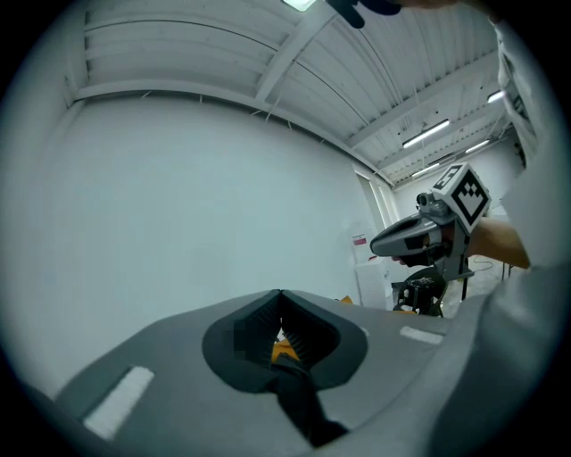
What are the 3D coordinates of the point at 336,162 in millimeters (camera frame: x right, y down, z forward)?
(881, -1076, 2062)

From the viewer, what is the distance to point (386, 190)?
423.3 centimetres

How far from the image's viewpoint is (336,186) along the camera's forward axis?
1.761m

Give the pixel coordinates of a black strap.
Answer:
(302, 402)

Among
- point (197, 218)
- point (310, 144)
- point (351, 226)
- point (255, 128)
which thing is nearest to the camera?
point (197, 218)

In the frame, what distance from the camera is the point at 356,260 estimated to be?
1.472 meters

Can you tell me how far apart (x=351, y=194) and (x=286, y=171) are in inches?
50.92

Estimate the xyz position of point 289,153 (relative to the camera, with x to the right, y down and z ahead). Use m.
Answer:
(0.057, -0.823, 1.393)

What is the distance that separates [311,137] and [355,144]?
3.303ft

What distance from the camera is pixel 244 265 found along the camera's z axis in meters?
0.800

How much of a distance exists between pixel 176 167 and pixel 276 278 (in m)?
1.006

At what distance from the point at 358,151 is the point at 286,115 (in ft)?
7.050

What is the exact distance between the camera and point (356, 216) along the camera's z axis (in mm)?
1861

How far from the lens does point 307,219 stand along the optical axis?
122.9cm

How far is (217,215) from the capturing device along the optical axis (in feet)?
2.593

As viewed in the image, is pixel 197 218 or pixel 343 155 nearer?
pixel 197 218

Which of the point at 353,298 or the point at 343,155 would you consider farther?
the point at 343,155

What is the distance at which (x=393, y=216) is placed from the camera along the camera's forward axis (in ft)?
12.624
